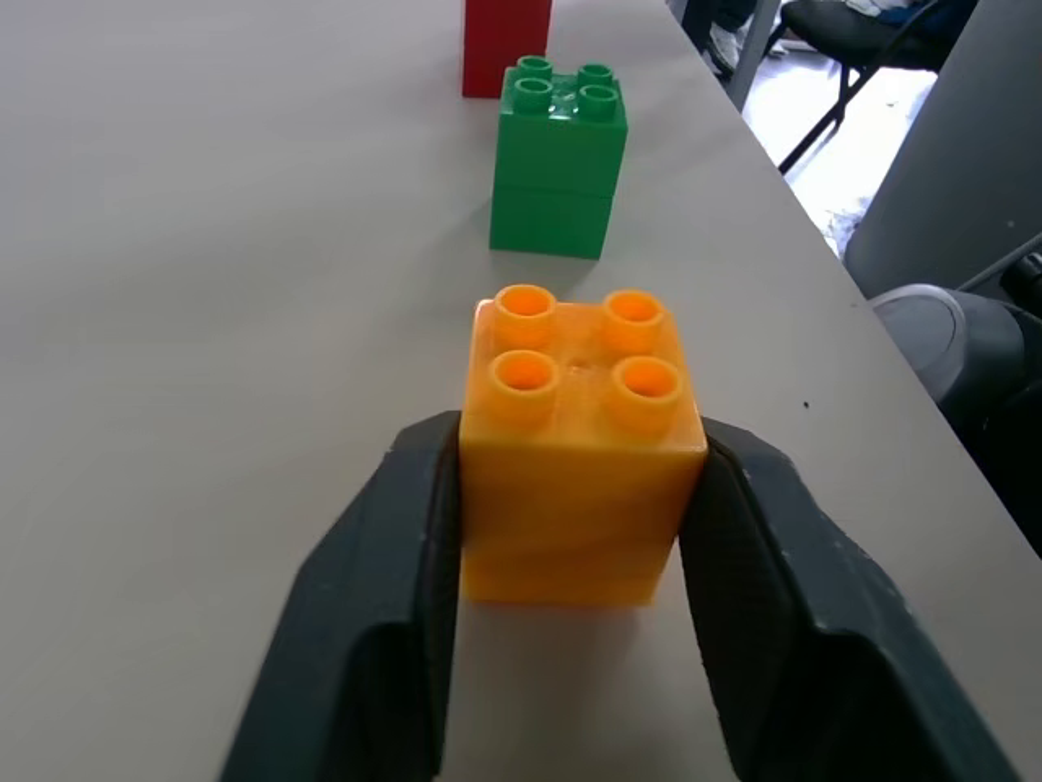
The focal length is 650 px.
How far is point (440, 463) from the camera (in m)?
0.081
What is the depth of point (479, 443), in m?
0.083
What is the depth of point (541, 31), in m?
0.235
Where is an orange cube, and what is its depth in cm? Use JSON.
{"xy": [583, 447], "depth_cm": 8.3}
